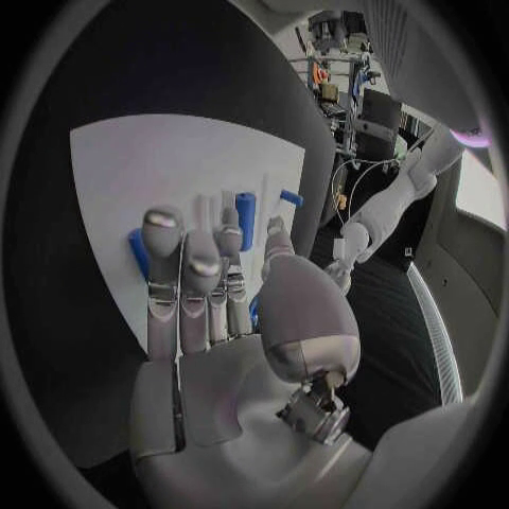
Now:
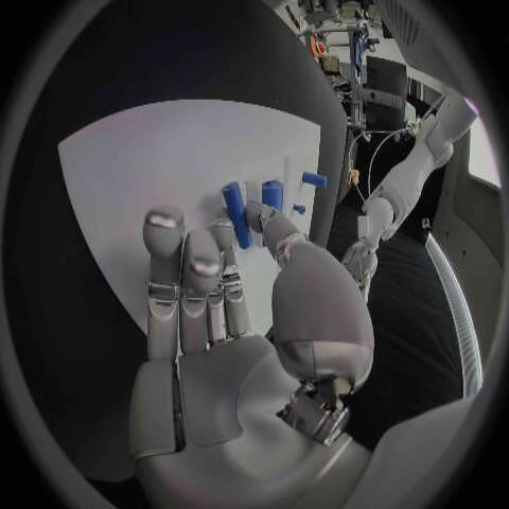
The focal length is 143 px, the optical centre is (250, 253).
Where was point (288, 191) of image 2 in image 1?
[265, 205]
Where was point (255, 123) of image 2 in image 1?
[239, 142]
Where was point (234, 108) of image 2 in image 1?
[222, 127]
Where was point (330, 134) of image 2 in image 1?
[314, 158]
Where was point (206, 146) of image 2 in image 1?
[193, 157]
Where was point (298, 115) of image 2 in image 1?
[283, 137]
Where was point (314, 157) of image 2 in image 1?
[296, 178]
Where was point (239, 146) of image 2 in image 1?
[222, 161]
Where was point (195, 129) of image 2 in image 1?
[186, 142]
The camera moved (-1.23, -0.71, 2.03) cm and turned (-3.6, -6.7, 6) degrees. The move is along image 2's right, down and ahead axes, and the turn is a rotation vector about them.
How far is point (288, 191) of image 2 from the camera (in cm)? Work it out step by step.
In image 1: (265, 205)
Lens distortion: too large to triangulate
Estimated depth ≈ 21.1 cm
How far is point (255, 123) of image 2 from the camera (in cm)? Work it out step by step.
In image 1: (239, 142)
Lens distortion: too large to triangulate
Estimated depth ≈ 12.6 cm
